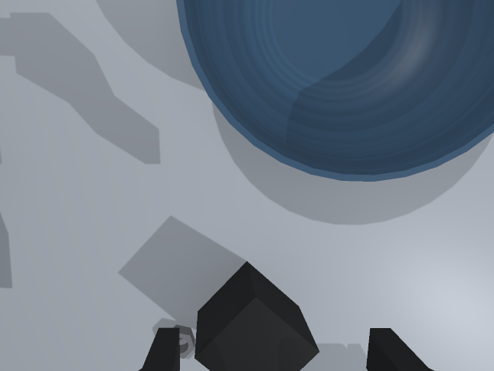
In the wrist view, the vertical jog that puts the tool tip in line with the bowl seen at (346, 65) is 0.107 meters up.
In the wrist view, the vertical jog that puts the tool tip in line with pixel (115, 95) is 0.091 meters up.
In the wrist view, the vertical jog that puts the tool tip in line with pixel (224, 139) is 0.067 meters up.
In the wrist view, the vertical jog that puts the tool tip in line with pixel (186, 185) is 0.040 meters up.
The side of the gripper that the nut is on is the left.
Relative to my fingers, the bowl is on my right.
